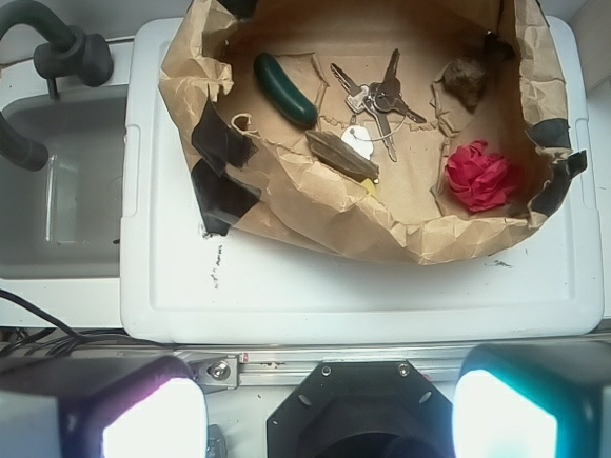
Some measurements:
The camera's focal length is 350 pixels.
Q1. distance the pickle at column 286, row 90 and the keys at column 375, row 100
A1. I'd say 0.08 meters.

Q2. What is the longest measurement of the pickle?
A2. About 0.08 meters, I think.

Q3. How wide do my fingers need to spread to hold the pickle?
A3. That'd be about 0.02 meters.

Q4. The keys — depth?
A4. Close to 0.30 meters.

